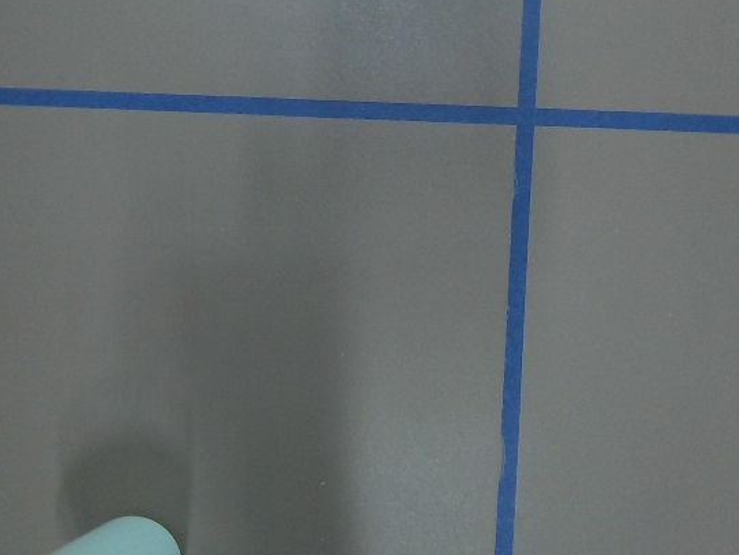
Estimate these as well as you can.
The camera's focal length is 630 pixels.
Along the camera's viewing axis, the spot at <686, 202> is 14.0 in out.
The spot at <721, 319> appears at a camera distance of 14.0 in.
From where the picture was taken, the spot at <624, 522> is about 14.1 in away.
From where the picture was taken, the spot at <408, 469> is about 14.2 in away.
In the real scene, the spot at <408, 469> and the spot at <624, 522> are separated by 4.9 in, point to point.
